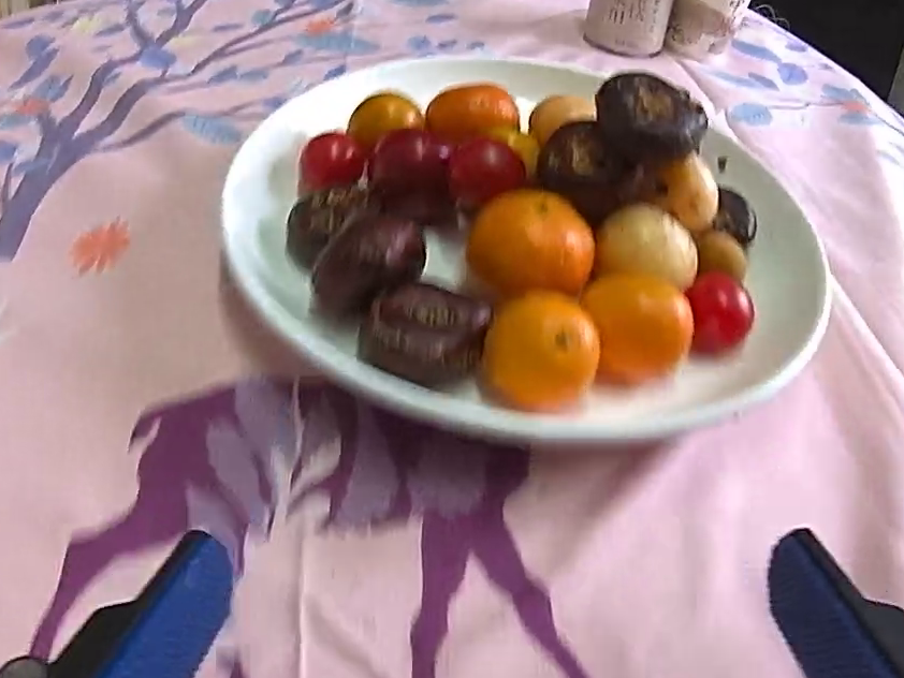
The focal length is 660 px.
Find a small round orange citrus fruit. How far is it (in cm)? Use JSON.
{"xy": [540, 348], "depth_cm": 19.8}
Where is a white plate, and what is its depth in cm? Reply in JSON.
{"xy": [790, 275], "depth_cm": 26.4}
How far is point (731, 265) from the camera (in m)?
0.26
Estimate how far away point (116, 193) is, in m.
0.28
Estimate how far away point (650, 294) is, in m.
0.21
